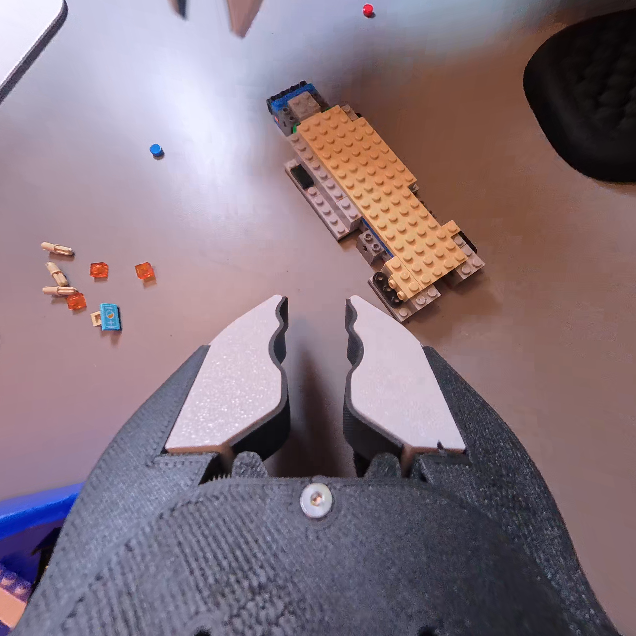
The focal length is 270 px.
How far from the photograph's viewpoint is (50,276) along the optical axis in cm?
16.6

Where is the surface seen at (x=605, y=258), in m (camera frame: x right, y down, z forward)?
(0.184, -0.038, 0.171)

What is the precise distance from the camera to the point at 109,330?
6.08 inches

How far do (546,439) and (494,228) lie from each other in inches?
5.11

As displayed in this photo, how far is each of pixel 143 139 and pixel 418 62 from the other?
213mm

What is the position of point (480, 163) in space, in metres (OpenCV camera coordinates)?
(0.114, -0.108, 0.186)

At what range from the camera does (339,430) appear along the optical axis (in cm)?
14.8

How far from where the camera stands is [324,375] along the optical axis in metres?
0.155

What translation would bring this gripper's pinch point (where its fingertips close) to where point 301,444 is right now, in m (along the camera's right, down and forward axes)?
(-0.009, 0.079, 0.002)

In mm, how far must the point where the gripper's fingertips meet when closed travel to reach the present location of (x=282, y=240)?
55

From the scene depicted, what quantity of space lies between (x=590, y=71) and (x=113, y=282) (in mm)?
345

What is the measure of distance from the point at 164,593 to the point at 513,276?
0.676 ft

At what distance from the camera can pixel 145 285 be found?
0.165m

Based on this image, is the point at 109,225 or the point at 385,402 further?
the point at 109,225

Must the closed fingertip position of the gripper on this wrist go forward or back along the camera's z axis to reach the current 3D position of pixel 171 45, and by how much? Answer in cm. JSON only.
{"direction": "forward", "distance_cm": 6.3}

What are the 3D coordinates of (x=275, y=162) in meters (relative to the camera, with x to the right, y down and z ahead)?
(-0.030, -0.108, 0.186)

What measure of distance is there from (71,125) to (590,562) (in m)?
0.411

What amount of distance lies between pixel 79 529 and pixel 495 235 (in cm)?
22.4

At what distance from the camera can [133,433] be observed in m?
0.065

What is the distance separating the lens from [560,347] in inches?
6.25

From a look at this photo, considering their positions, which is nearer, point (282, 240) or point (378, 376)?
point (378, 376)

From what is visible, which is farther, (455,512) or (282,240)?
(282,240)

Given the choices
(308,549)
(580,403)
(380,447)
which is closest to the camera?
(308,549)

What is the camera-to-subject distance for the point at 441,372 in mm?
84

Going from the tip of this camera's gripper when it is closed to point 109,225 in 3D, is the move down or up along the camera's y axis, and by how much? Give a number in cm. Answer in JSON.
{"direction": "up", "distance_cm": 5.1}

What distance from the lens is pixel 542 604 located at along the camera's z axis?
3.9 cm

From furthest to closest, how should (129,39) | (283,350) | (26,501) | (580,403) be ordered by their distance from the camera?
1. (129,39)
2. (580,403)
3. (26,501)
4. (283,350)
